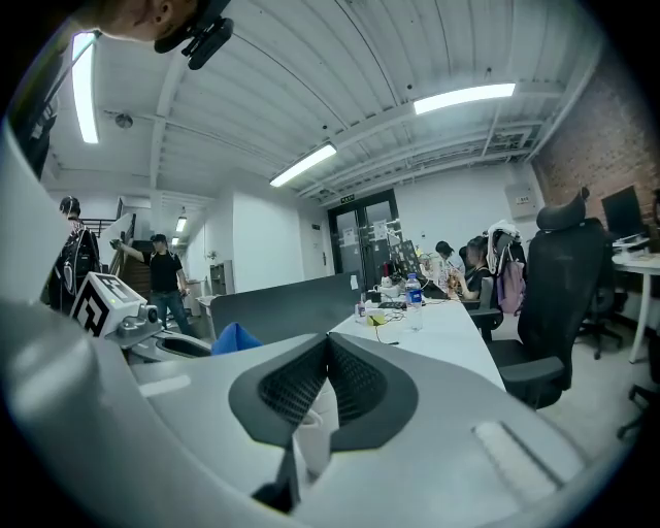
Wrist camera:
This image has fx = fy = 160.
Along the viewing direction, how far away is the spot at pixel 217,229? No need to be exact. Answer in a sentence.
The depth of the spot at pixel 217,229 is 2.6 metres.
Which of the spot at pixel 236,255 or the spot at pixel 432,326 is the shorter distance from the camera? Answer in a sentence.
From the camera's viewpoint, the closer of the spot at pixel 236,255 and the spot at pixel 432,326 is the spot at pixel 432,326.
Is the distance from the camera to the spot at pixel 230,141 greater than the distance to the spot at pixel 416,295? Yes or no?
Yes
